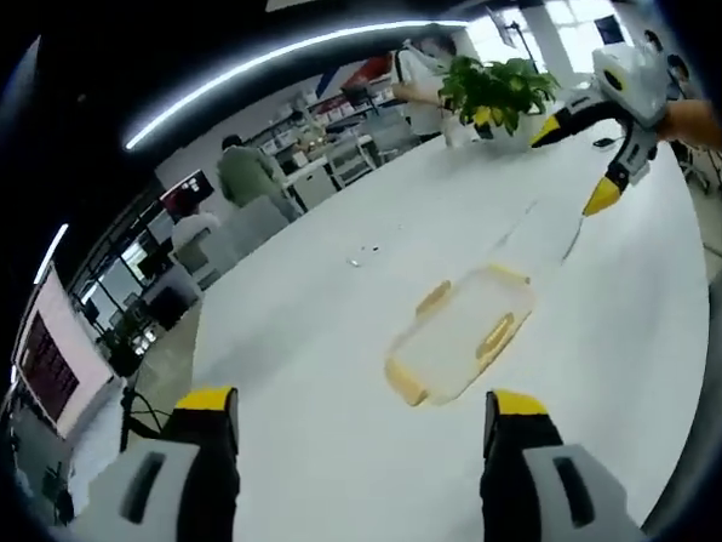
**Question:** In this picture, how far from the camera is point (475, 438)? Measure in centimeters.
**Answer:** 17

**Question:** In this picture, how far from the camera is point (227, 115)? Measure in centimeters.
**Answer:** 425

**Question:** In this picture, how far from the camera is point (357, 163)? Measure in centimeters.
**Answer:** 302

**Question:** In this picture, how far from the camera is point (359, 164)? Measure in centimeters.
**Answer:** 302

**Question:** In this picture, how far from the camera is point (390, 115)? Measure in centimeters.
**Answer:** 245

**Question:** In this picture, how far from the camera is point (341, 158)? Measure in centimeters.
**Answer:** 292

